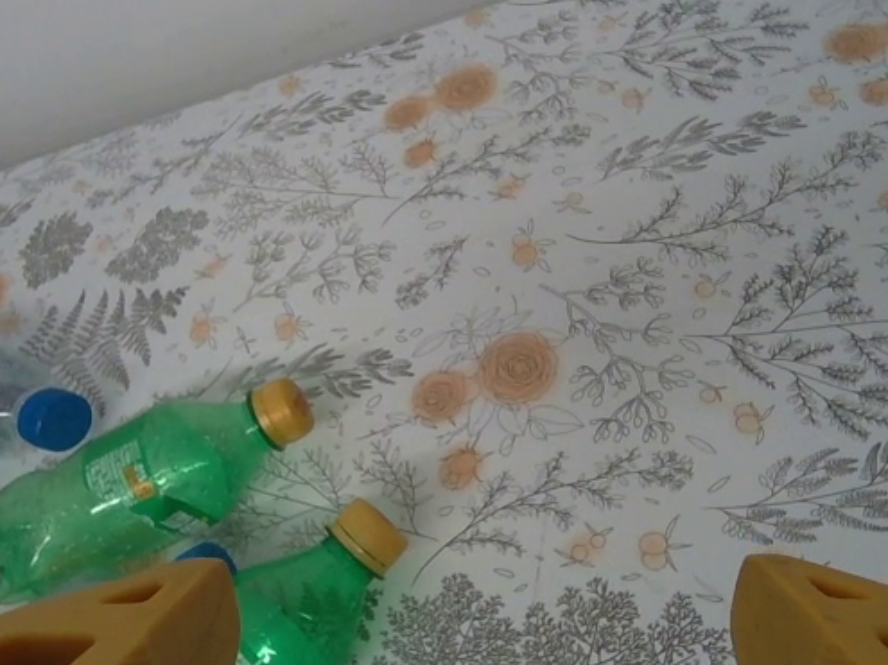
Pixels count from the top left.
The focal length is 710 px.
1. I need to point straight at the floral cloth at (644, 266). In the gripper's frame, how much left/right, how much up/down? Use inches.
Right: 3.2 in; down: 2.1 in
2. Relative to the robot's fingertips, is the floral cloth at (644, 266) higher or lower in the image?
Higher
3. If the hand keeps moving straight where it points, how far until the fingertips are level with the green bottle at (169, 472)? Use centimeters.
17.9 cm
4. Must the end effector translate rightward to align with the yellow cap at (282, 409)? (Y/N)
N
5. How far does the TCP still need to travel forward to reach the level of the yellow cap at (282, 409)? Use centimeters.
20.2 cm
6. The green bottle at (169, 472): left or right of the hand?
Left
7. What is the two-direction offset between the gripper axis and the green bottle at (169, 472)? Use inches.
Left: 5.3 in; down: 4.6 in
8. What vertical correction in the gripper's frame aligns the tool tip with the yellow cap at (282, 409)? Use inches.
Down: 3.9 in
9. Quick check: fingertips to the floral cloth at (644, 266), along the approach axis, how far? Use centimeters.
26.1 cm
